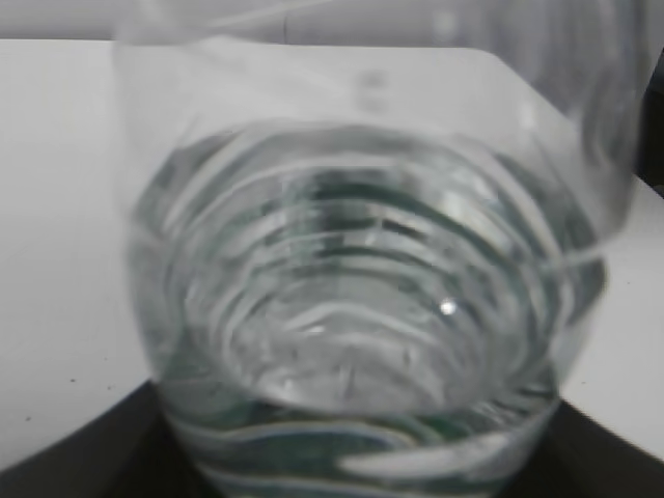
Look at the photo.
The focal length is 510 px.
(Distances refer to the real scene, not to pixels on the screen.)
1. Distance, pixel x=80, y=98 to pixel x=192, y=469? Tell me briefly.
Roughly 33.4 cm.
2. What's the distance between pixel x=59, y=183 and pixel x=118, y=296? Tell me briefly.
They're about 10.2 cm apart.
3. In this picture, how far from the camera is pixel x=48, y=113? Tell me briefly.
Pixel x=48, y=113 sits about 33.5 cm away.
